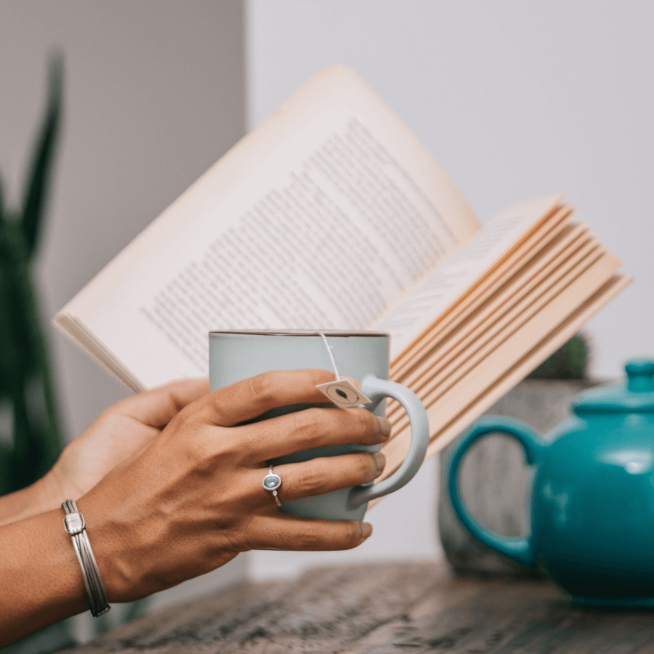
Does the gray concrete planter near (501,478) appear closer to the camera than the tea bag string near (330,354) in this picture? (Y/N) N
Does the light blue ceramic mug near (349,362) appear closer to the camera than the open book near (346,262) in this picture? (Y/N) Y
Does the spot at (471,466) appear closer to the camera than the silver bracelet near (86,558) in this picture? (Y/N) N
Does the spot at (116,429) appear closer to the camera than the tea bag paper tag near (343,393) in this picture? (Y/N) N
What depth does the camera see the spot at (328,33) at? About 106.7 centimetres.
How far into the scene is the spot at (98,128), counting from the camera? Looks like 81.2 centimetres.
